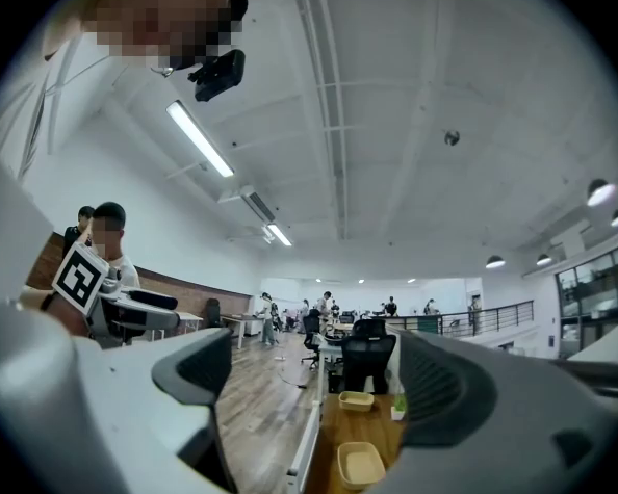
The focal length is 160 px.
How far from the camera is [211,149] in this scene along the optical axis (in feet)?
5.328

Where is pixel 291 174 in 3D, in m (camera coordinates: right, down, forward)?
(-0.320, -1.351, 2.762)

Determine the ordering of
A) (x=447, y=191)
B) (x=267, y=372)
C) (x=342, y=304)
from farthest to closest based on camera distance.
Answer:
(x=342, y=304)
(x=447, y=191)
(x=267, y=372)

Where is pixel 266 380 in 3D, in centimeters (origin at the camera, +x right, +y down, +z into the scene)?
(-67.5, 207.6, 194.6)

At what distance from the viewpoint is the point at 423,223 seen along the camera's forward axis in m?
3.609

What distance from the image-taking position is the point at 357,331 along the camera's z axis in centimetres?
120.9

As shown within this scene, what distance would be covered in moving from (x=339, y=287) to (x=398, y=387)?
3901 millimetres

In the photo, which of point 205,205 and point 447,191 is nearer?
point 447,191

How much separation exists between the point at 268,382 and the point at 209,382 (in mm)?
2738

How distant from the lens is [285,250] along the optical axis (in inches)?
207.55

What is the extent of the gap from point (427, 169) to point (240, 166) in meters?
3.278

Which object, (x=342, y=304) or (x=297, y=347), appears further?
(x=342, y=304)

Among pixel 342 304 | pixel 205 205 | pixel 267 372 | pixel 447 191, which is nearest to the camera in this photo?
pixel 267 372

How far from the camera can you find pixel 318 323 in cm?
324.6

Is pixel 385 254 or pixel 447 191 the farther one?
pixel 385 254

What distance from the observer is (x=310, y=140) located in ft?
7.004

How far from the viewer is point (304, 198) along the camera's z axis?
3.347 metres

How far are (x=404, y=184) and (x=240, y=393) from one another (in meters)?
4.220

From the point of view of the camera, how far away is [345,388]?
104.2 cm

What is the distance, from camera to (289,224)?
169.11 inches

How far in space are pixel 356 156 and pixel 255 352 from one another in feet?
15.243

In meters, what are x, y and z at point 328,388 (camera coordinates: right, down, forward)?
(0.185, 1.402, 1.213)

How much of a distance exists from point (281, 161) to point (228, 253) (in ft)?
9.428
